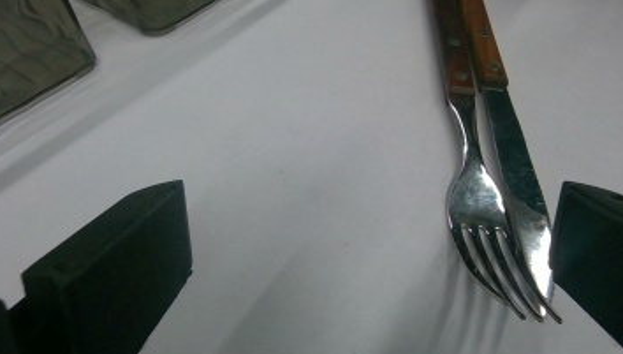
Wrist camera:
the point at x=486, y=268 vs the point at x=430, y=110 closest	The point at x=486, y=268
the point at x=381, y=162 z-depth	159 millimeters
nearer of the point at x=516, y=199 and the point at x=606, y=249	The point at x=606, y=249
measured depth of the point at x=194, y=120	170 millimeters
the point at x=44, y=80 distance from lens	171 millimeters
